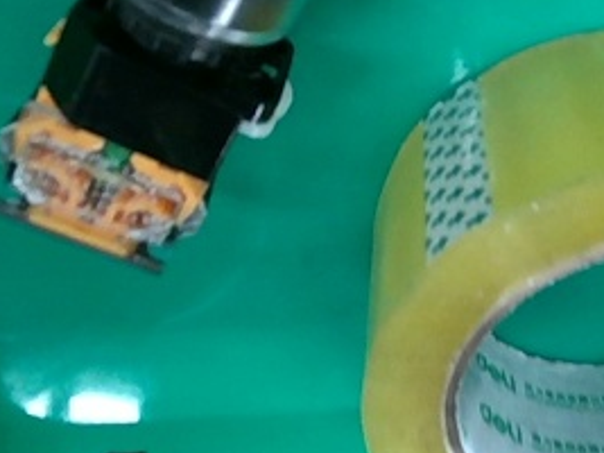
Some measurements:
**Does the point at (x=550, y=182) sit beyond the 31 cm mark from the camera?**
nope

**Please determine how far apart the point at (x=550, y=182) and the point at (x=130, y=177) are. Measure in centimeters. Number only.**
7.2

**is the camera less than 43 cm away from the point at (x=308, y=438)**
yep

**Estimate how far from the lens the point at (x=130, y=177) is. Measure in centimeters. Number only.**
16.0

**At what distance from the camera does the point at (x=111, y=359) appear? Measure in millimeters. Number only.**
226

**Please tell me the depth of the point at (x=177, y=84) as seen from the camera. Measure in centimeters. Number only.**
14.9

